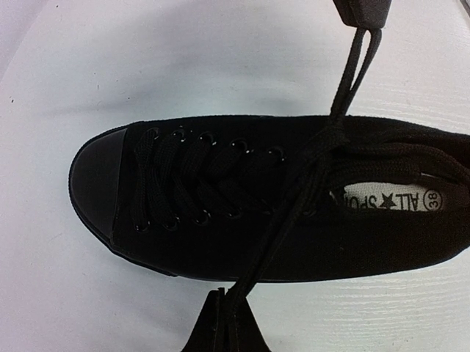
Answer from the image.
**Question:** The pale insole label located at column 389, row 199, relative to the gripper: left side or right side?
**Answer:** Right.

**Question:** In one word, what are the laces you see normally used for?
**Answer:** Fastening

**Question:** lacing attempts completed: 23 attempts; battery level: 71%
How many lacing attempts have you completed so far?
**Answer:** I have completed 23 lacing attempts so far.

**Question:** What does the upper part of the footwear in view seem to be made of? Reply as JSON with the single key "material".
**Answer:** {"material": "fabric"}

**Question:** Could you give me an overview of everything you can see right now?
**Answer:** A black lace-up sneaker lies on a pale surface, with its toe pointing left and a light label inside marked with a star and the number 38. Dark gripper fingers reach in from the top and bottom edges of the view. Black laces stretch across the shoe between the two fingers.

